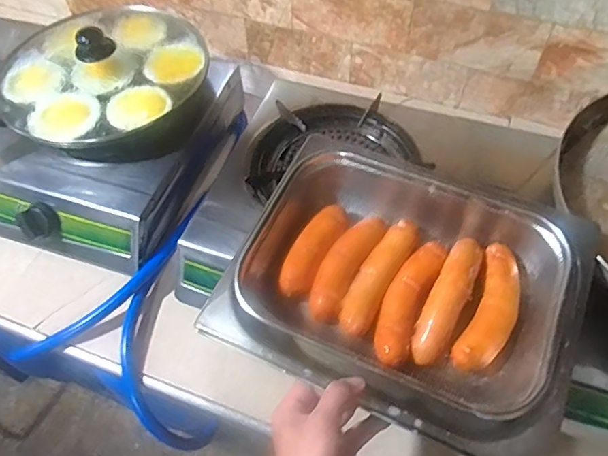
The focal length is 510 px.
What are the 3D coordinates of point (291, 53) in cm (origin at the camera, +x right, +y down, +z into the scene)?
(-2.3, -31.5, 92.3)

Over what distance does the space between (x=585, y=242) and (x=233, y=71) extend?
1.862 feet

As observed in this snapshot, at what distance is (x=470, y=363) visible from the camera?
0.475m

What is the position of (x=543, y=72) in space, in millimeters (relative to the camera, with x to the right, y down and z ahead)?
(362, -235, 773)

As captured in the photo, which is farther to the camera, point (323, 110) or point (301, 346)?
point (323, 110)

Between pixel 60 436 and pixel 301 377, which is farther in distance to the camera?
pixel 60 436

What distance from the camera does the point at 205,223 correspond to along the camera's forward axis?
2.156 feet

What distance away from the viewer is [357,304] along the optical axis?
1.648ft

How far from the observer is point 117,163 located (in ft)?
2.281

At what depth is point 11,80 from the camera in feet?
2.432

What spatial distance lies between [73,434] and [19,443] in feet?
0.489

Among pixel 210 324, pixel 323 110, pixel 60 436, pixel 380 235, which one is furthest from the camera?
pixel 60 436

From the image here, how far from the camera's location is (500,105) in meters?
0.849

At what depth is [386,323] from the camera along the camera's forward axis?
0.498 meters

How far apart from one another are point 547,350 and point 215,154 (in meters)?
0.569

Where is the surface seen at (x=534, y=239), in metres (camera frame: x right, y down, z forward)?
(0.238, 0.012, 0.528)

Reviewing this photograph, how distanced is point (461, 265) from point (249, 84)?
25.44 inches

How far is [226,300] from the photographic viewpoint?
1.618ft

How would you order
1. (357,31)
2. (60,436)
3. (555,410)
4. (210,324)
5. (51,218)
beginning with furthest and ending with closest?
(60,436) > (357,31) > (51,218) > (210,324) > (555,410)

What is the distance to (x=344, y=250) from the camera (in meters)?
0.541

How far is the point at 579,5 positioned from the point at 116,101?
63.9 cm

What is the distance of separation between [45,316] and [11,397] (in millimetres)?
687

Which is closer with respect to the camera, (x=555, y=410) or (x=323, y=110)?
(x=555, y=410)
